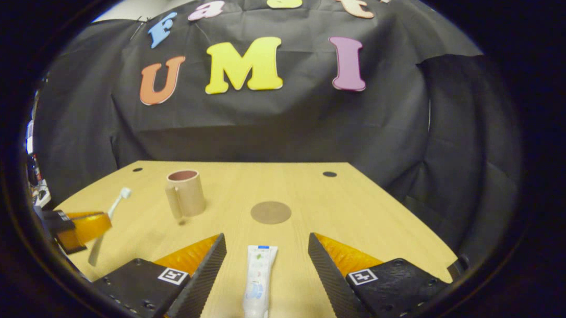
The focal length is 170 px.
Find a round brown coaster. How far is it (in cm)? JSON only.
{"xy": [271, 212], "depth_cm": 35.8}
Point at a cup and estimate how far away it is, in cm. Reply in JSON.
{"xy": [184, 193], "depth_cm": 31.1}
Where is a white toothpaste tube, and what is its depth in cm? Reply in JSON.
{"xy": [259, 280], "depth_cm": 16.9}
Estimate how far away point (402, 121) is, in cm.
56.3
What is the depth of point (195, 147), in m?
0.72
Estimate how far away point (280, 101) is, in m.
0.66
